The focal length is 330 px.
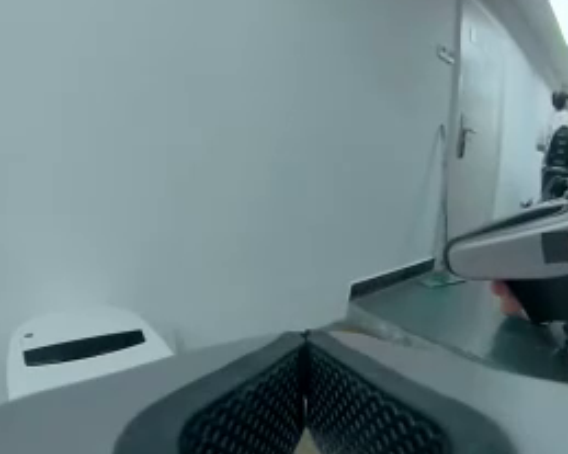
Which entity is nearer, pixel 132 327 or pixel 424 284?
pixel 132 327

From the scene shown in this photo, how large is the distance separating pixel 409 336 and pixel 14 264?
150.9 centimetres

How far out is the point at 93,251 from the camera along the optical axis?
94.5 centimetres

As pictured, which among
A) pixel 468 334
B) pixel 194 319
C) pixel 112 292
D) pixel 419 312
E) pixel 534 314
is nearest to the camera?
pixel 534 314

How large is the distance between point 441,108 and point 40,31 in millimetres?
2135

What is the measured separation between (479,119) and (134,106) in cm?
248.0

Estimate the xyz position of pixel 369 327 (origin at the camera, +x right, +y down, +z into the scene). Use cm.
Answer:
(41.6, 50.9, 162.0)

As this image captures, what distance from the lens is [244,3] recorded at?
1.01 meters

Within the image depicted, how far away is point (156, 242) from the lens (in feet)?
3.48

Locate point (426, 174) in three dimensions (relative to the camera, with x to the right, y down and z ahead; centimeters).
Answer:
(89.7, -31.3, 195.6)

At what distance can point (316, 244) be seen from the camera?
4.919 ft

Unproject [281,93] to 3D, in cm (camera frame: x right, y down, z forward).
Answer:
(-1.2, -51.2, 119.9)

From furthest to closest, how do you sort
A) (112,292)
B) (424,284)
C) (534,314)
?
(424,284) → (112,292) → (534,314)

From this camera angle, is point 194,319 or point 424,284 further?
point 424,284

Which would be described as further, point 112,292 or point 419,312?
point 419,312

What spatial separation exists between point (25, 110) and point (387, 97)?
61.04 inches

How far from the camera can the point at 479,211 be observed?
2.57 meters

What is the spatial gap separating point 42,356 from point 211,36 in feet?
3.44

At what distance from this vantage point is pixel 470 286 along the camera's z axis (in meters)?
1.99

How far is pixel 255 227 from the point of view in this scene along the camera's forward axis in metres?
1.28

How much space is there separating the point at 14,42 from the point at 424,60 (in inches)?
78.07

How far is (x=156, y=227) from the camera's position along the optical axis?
104.8 cm

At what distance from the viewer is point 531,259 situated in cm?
16.6
